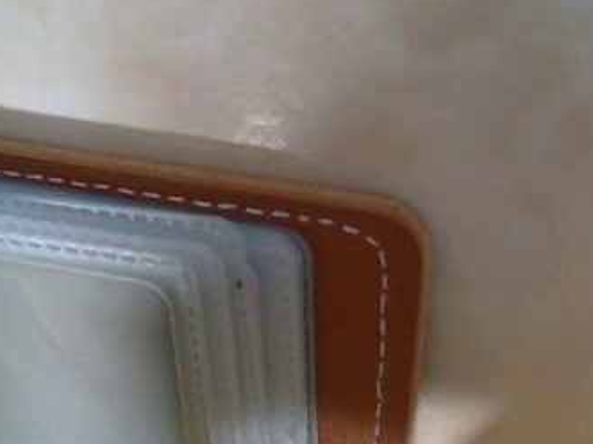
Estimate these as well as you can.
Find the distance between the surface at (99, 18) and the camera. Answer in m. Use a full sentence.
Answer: The surface at (99, 18) appears at a camera distance of 0.072 meters.
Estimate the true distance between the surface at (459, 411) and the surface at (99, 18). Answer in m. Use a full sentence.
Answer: Taking depth into account, the surface at (459, 411) and the surface at (99, 18) are 0.058 meters apart.
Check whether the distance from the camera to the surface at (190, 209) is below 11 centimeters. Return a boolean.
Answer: True
